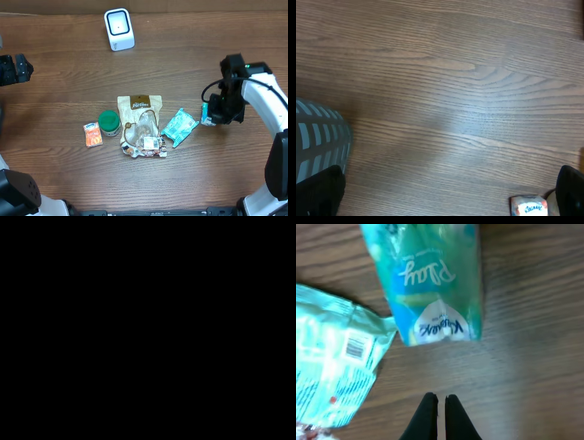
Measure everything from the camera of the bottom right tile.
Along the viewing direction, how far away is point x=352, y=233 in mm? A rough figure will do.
121 millimetres
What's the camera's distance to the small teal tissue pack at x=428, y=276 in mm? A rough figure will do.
93 millimetres
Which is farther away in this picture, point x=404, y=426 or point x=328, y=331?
point x=404, y=426
